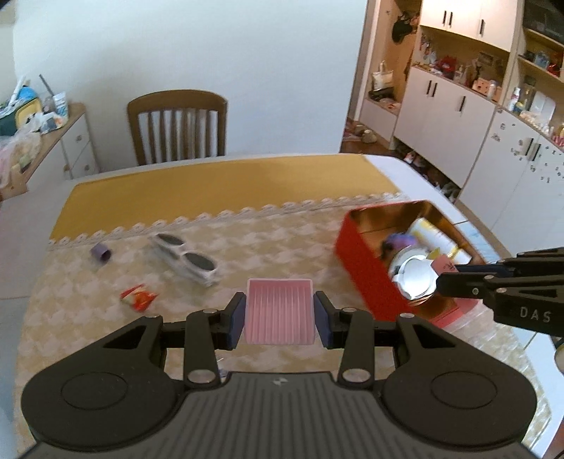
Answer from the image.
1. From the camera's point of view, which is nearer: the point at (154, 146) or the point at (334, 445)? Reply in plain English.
The point at (334, 445) is closest.
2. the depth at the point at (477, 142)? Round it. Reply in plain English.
Approximately 151 cm.
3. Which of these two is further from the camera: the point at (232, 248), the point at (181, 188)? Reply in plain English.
The point at (181, 188) is the more distant one.
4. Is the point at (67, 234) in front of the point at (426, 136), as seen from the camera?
yes
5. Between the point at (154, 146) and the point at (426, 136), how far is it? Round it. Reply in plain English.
It comes to 218 cm.
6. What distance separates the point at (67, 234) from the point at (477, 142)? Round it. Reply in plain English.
The distance is about 232 cm.
